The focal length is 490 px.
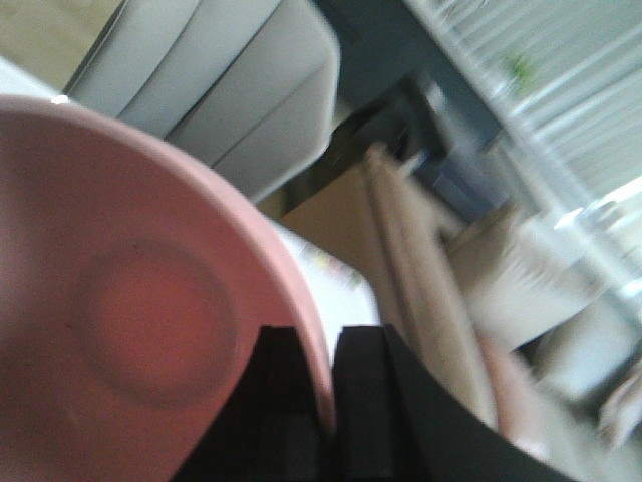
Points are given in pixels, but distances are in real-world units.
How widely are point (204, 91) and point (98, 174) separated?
1002 millimetres

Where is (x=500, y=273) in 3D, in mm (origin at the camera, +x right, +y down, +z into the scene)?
(614, 149, 1670)

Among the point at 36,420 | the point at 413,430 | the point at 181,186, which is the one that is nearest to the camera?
the point at 413,430

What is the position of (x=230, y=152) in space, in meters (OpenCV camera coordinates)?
(-0.201, -0.177, 1.134)

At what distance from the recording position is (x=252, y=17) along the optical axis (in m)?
1.012

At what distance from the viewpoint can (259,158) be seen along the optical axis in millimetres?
1110

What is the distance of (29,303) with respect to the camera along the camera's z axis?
160mm

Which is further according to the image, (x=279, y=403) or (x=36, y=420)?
(x=36, y=420)

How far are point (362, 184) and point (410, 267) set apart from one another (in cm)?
38.1

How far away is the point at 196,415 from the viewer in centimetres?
16.3

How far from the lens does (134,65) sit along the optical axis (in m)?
0.938

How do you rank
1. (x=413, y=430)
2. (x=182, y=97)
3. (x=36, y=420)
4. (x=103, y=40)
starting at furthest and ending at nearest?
(x=182, y=97) → (x=103, y=40) → (x=36, y=420) → (x=413, y=430)

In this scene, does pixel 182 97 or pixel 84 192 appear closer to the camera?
pixel 84 192

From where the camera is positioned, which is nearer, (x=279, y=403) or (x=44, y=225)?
(x=279, y=403)

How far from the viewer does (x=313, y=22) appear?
106.0 centimetres

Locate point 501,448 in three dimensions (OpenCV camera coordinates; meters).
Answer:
(0.026, 0.032, 0.072)

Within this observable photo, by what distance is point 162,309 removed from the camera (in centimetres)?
16.5

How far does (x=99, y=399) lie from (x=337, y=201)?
1495mm

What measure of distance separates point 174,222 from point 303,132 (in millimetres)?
939

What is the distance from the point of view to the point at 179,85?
1.037 metres

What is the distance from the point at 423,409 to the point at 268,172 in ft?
3.428

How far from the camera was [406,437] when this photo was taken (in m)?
0.080

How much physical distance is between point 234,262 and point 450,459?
0.092m
